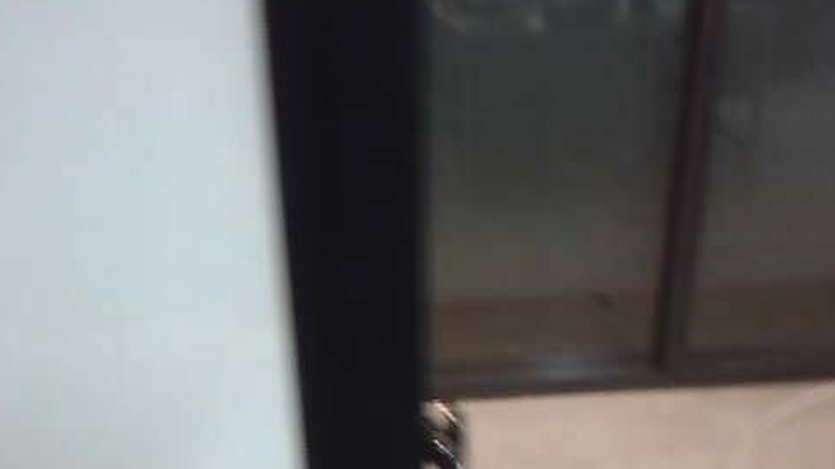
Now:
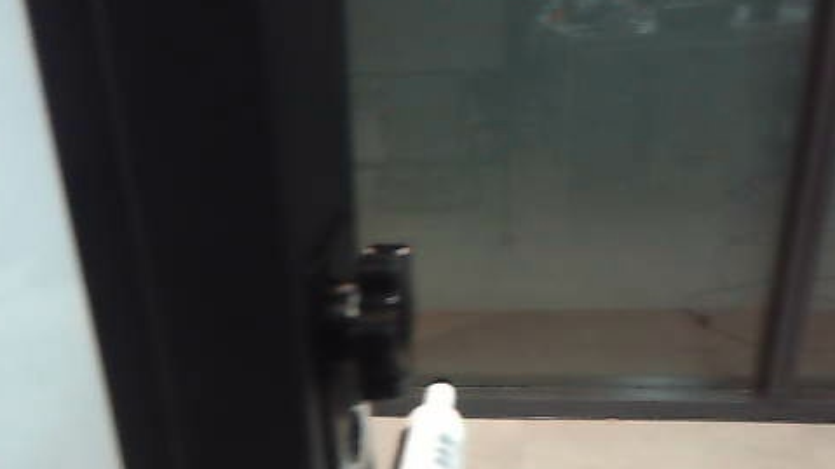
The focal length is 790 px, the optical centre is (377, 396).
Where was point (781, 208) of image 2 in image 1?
[667, 195]
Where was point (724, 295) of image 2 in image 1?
[621, 276]
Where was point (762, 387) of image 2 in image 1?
[658, 359]
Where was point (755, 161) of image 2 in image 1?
[642, 154]
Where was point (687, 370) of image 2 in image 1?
[593, 346]
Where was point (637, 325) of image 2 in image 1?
[546, 307]
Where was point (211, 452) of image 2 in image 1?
out of view
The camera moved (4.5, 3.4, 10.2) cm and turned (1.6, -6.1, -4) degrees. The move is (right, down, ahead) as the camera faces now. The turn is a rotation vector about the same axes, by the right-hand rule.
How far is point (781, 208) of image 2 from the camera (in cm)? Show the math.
In image 1: (667, 195)
Lens distortion: small
With the camera's turn undone = (667, 195) rotated by (-1.6, 6.1, 4) degrees = (778, 234)
Parallax in y = 234 - 208 = 26 px
Pixels from centre = 234 - 396 = -162 px
Depth = (focal length * move down - pixels from centre * move ahead) / parallax = (790 * 3.4 - (-162) * 10.2) / 26 = (2686 - (-1652.4)) / 26 = 4338.4 / 26 = 166.9 cm
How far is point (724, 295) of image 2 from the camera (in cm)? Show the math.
In image 1: (621, 276)
Lens distortion: small
With the camera's turn undone = (621, 276) rotated by (-1.6, 6.1, 4) degrees = (723, 315)
Parallax in y = 315 - 295 = 20 px
Pixels from centre = 315 - 396 = -81 px
Depth = (focal length * move down - pixels from centre * move ahead) / parallax = (790 * 3.4 - (-81) * 10.2) / 20 = (2686 - (-826.2)) / 20 = 3512.2 / 20 = 175.6 cm
